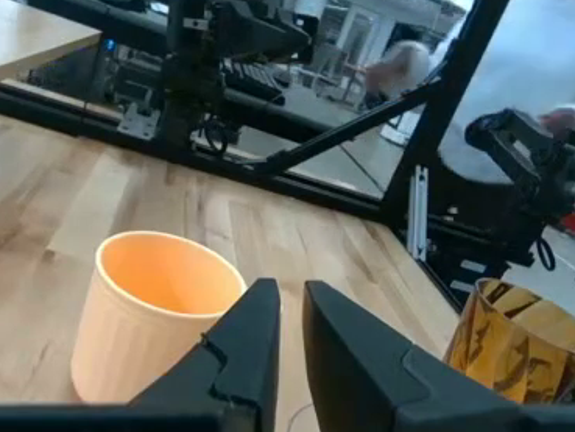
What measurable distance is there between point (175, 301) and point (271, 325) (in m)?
0.228

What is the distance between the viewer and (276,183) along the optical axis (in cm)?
65.0

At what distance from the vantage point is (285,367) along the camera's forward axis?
13.13 inches

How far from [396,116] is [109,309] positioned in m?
0.621

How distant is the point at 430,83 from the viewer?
74.3 centimetres

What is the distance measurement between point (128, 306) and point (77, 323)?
0.073m

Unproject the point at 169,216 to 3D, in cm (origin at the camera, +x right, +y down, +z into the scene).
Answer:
(-10.4, 0.0, 43.5)

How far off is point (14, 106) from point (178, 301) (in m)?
0.341

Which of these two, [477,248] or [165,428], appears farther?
[477,248]

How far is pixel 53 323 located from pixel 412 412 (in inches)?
10.75

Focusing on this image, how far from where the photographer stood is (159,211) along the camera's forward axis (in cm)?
43.7

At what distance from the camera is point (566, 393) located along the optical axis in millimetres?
359

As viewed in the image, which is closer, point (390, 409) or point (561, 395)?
point (390, 409)

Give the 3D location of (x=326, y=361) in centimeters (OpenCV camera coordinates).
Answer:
(0.6, 2.4, 8.3)

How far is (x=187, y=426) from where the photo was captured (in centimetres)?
3.4

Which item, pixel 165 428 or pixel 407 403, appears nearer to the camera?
pixel 165 428

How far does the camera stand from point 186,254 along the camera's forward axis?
294mm

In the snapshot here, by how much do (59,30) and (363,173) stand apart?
1.502 ft

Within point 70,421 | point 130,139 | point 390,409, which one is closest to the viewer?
point 70,421

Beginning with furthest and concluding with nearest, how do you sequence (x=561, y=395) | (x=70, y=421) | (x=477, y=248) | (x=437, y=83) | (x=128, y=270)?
1. (x=477, y=248)
2. (x=437, y=83)
3. (x=561, y=395)
4. (x=128, y=270)
5. (x=70, y=421)

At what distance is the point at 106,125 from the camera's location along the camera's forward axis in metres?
0.560

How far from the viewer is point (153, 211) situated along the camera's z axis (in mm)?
433

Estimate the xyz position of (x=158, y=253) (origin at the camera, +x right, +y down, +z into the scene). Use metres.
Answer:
(-0.076, 0.022, 0.292)
